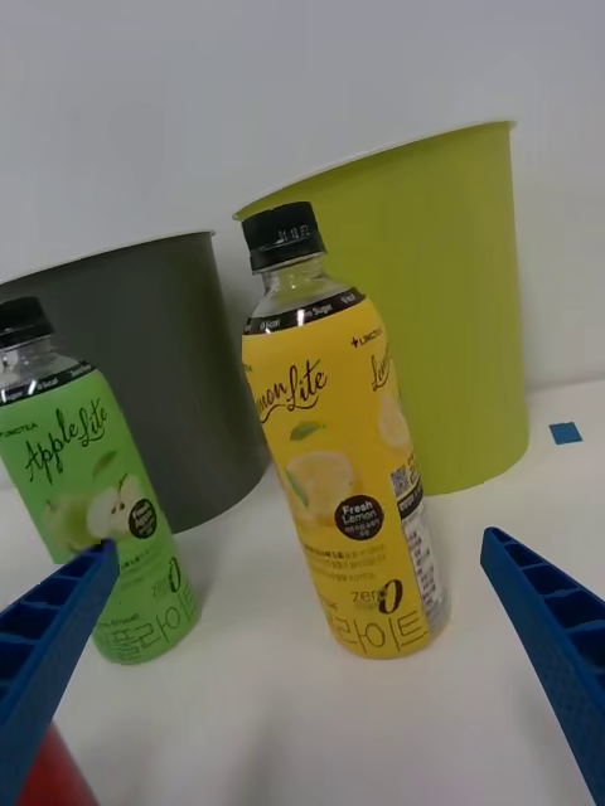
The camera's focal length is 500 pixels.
**Question:** How wide is the black cap @ <295, 231> where the fingers would close on it? Tell me briefly.
**Answer:** Probably around 1.1 inches.

**Question:** Of the two, the gray bin @ <160, 329> and the light green bin @ <435, 239>, which one is farther back? Tell me briefly.
**Answer:** It's the gray bin.

**Question:** Quick check: width of the yellow bottle? Tell me briefly.
**Answer:** Approximately 2.3 inches.

**Question:** How much distance separates the camera from the black cap @ <295, 231>? Tell me briefly.
**Answer:** 7.5 inches.

**Question:** the depth at the yellow bottle? Tell me briefly.
**Answer:** Depth: 7.5 inches.

